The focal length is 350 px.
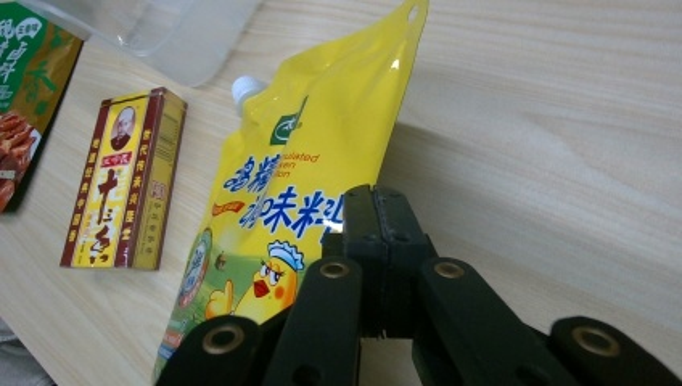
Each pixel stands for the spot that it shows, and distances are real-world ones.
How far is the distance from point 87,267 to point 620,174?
0.29 metres

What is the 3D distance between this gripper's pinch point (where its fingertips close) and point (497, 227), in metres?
0.08

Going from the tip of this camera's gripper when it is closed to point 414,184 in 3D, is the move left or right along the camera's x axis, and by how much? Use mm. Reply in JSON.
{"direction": "right", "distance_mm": 29}

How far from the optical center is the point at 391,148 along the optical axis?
0.623ft

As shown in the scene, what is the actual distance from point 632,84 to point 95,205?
0.996 ft

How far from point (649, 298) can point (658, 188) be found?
0.04 meters

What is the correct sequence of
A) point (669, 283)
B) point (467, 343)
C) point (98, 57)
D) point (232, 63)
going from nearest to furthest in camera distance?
point (467, 343) < point (669, 283) < point (232, 63) < point (98, 57)

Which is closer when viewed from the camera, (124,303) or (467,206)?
(467,206)

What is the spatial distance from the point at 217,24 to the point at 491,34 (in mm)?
168

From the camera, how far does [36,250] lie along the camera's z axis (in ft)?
0.88

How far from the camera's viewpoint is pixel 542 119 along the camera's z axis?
0.17 meters

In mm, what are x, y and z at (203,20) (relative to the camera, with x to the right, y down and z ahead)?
(-85, -107, 216)

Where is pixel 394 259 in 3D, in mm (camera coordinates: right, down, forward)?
(12, 15, 79)

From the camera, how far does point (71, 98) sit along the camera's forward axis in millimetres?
308

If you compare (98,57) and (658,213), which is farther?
(98,57)

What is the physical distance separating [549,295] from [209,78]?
24.1 centimetres

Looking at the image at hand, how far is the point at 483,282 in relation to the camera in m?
0.07

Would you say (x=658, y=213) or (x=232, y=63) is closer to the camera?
(x=658, y=213)

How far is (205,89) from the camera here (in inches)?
9.95

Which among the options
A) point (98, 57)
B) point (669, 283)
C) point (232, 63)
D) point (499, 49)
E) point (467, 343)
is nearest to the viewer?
point (467, 343)

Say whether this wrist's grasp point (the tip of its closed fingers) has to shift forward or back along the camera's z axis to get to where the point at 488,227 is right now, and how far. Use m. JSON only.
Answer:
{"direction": "forward", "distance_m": 0.050}

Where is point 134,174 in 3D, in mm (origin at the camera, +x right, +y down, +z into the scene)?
(-130, -11, 219)

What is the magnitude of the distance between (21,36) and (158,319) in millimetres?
356

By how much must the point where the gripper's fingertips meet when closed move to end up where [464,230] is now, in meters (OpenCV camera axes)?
(0.050, 0.012, 0.053)

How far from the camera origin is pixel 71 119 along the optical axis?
0.981ft

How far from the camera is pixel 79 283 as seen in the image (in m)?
0.24

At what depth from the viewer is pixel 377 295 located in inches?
3.16
